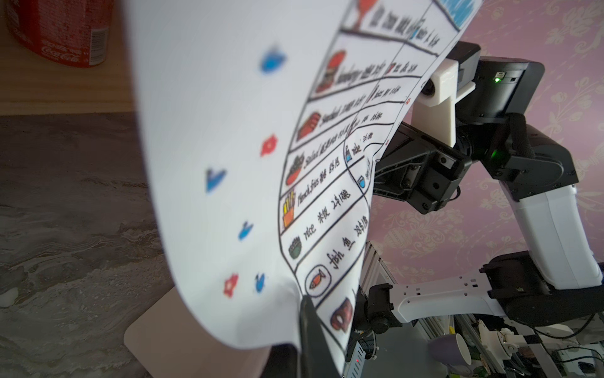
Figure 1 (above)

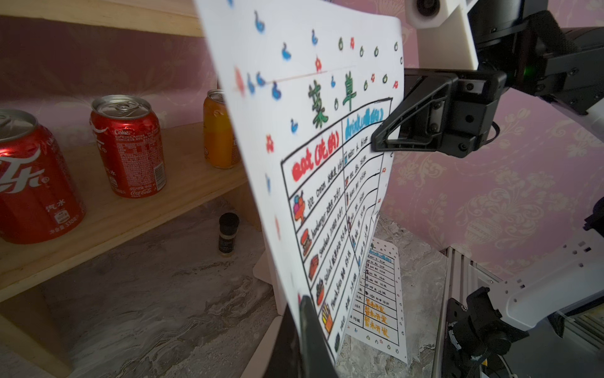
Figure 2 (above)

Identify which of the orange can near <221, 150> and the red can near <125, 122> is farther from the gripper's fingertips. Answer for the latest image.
orange can

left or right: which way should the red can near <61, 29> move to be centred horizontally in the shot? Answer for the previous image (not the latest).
right

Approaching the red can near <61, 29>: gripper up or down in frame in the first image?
up

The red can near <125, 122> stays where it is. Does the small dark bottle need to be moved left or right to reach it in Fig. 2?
left

